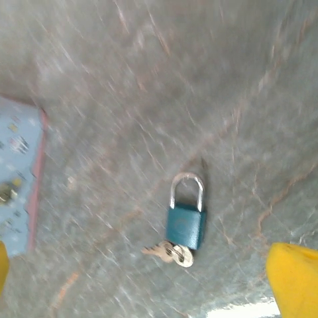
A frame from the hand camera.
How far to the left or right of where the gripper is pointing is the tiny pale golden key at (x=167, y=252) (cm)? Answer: 2.2 cm to the right
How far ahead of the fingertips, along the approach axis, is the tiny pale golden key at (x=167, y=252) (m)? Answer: approximately 0.068 m
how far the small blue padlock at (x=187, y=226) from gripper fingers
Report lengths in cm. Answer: approximately 7.9 cm
